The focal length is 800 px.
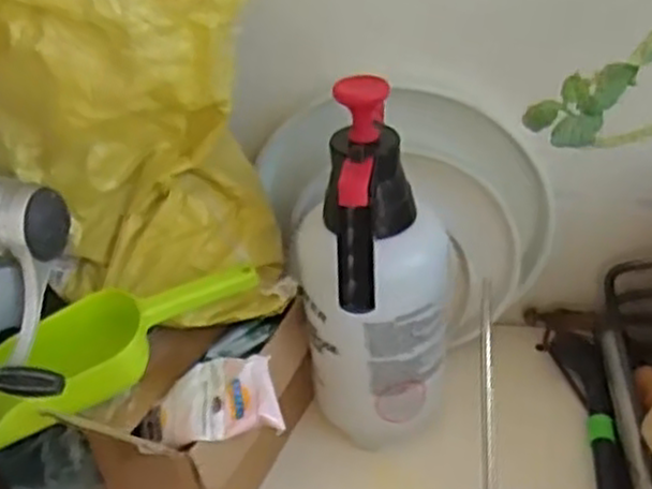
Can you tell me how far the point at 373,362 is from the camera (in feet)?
2.145

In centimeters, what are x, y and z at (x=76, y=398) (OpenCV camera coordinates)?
(-18.3, 11.3, 59.5)

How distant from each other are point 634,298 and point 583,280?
51mm

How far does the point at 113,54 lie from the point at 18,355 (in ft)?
0.754

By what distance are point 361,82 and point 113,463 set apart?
357 mm

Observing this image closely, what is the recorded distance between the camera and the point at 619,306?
2.533ft

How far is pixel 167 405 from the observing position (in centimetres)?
60.8

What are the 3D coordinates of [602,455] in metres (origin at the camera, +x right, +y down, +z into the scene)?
(0.234, 0.178, 0.672)

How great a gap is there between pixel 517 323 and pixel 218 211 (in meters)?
0.356

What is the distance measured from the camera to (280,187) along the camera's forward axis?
2.566 ft

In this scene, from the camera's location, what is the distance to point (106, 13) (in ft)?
1.807

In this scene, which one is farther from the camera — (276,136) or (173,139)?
(276,136)

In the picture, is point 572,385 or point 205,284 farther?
point 572,385

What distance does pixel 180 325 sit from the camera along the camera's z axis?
64.3 centimetres

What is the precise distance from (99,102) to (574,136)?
34.2cm

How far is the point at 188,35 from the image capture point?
0.580 metres

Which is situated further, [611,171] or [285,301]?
[611,171]

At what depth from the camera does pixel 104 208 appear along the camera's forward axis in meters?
0.671

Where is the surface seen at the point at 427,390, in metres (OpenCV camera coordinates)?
(0.088, 0.128, 0.697)

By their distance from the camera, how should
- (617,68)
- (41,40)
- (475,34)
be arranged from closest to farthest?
(617,68) < (41,40) < (475,34)

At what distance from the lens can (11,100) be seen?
62.0 cm

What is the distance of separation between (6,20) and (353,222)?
0.279 metres

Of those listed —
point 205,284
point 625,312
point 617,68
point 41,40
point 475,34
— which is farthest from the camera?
point 625,312
